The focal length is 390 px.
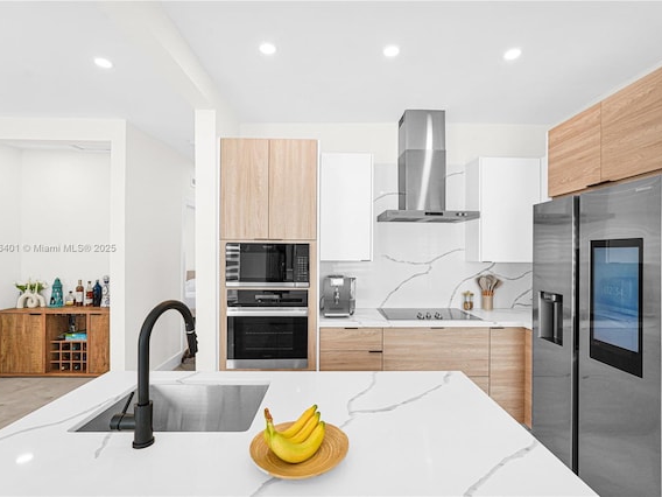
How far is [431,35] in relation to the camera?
2261 millimetres

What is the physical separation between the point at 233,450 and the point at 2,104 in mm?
3895

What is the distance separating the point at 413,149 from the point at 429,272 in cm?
114

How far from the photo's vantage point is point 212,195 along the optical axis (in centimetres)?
294

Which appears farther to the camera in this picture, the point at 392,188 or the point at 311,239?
the point at 392,188

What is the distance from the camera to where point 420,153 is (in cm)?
323

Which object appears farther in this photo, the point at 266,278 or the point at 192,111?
the point at 192,111

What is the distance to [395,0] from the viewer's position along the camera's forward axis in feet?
6.45

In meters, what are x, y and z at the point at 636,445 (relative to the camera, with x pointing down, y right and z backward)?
(0.80, 1.24, -1.57)

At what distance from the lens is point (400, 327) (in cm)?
299

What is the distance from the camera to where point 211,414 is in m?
1.60

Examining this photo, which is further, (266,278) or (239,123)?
(239,123)

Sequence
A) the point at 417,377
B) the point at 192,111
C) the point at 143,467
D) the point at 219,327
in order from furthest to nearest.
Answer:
1. the point at 192,111
2. the point at 219,327
3. the point at 417,377
4. the point at 143,467

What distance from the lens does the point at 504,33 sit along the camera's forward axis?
2225 mm

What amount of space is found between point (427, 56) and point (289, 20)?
0.91 meters

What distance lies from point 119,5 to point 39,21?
0.78 meters

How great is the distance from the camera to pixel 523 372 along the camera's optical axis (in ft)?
9.79

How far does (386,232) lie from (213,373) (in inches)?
90.0

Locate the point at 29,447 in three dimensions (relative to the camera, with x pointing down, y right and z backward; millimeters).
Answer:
(526, -797, -1063)

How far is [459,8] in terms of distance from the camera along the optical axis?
201 centimetres

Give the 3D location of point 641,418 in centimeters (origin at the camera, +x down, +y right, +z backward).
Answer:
(68, 124, -155)

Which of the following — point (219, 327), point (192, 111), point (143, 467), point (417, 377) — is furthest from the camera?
point (192, 111)

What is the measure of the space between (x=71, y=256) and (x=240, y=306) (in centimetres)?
292
